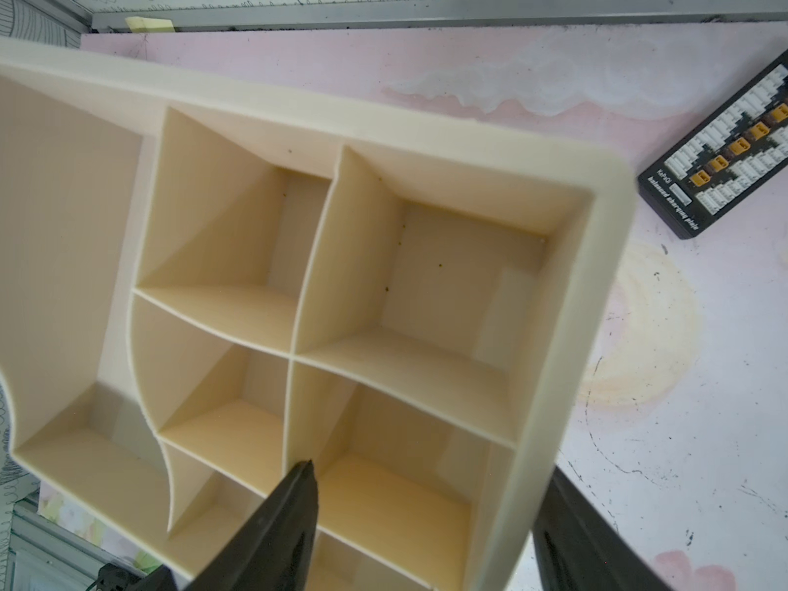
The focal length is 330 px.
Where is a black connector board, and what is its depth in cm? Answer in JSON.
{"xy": [785, 109], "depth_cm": 26.1}
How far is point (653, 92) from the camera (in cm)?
30.2
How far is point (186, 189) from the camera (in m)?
0.10
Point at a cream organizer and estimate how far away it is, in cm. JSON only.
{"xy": [329, 311], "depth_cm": 9.3}
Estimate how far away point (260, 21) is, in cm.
42.1
